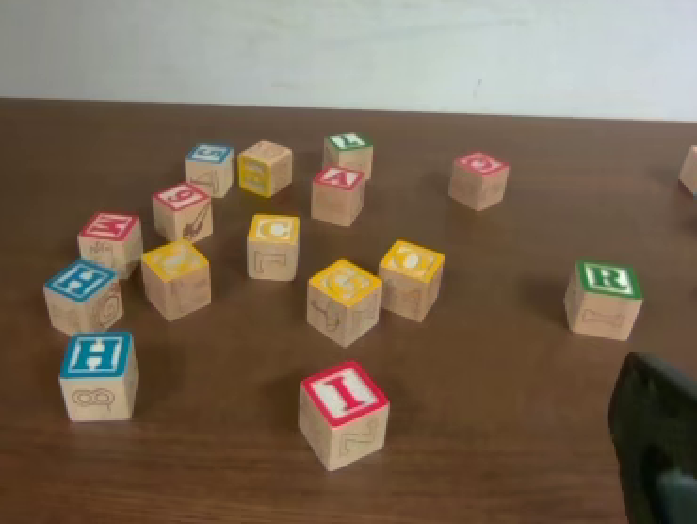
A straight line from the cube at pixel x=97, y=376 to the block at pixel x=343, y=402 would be 0.11 meters long.
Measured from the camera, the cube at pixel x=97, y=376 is 0.28 meters away.
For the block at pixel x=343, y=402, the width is 0.04 meters.
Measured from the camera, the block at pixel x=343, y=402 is 0.27 meters away.
